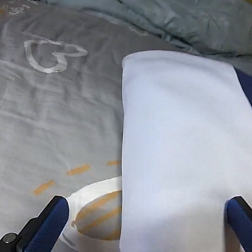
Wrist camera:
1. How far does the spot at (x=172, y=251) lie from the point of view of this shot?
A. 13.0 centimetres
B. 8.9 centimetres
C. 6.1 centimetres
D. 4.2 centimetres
B
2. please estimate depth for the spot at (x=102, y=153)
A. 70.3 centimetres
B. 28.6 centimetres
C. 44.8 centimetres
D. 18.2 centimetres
D
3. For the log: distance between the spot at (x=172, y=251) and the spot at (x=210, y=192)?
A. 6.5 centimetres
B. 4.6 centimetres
B
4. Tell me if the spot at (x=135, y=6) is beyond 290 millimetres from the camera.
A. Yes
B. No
A
